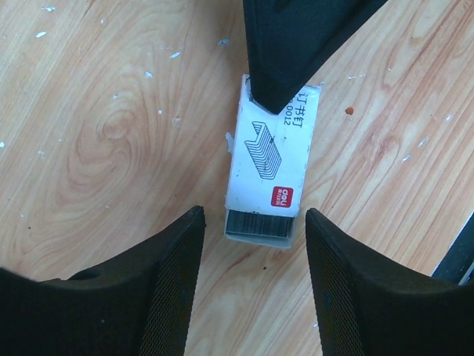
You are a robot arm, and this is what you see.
Prompt: how far forward along the tool axis is the small white staple box at pixel column 273, row 136 relative to the finger tips
Reply in plain English.
Response: Along where the gripper points, the separation between its tips and the small white staple box at pixel column 273, row 136 is 14 mm.

Prompt: How much do the fingers need to go left or right to get in line with the small white staple box at pixel column 273, row 136? Reply in plain English.
Response: The horizontal offset in the image from the tool tip to the small white staple box at pixel column 273, row 136 is 7 mm to the right.

